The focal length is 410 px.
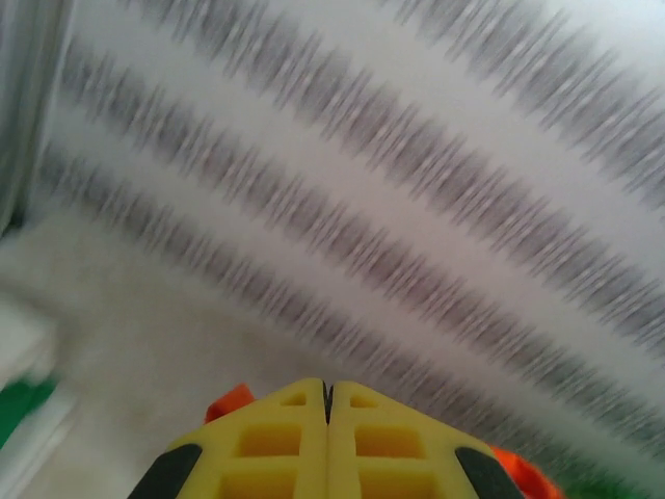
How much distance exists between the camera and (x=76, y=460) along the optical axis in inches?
14.56

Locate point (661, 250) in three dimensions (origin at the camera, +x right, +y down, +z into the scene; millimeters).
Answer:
(381, -3, 459)

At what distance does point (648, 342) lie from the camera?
1.708 ft

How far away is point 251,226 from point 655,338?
0.534 meters

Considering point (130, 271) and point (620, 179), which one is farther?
point (130, 271)

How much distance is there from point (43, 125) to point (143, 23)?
0.183 meters

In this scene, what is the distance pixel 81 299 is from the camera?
488 millimetres

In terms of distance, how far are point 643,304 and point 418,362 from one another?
11.39 inches

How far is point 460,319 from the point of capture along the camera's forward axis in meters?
0.544

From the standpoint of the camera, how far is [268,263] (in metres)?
0.540

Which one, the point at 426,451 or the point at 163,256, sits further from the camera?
the point at 163,256

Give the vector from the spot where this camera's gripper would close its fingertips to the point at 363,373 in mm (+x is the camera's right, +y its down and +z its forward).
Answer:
(56, 147, 520)

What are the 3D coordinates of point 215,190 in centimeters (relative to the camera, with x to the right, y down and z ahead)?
(-13.4, -7.6, 49.8)

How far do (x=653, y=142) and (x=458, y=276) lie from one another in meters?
0.238

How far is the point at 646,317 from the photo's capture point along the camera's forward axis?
50.4 centimetres

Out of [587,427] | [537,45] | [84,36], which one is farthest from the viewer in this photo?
[587,427]

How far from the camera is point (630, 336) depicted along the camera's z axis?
52.0 centimetres

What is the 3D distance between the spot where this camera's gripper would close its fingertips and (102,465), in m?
0.389

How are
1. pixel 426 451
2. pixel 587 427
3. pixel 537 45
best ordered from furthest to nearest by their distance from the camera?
pixel 587 427 → pixel 537 45 → pixel 426 451

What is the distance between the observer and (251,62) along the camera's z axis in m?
0.419

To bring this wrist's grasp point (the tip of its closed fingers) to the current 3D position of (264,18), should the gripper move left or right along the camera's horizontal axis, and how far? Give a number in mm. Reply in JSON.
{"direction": "left", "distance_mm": 61}

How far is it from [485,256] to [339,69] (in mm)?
274

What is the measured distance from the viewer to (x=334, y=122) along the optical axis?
0.438m

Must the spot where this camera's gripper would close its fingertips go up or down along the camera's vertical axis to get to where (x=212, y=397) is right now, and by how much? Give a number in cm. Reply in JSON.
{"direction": "down", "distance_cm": 14.0}

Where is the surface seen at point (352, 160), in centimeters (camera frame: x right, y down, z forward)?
(3.0, -10.3, 45.6)

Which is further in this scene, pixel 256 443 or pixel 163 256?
pixel 163 256

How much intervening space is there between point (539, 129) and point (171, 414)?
1.622 ft
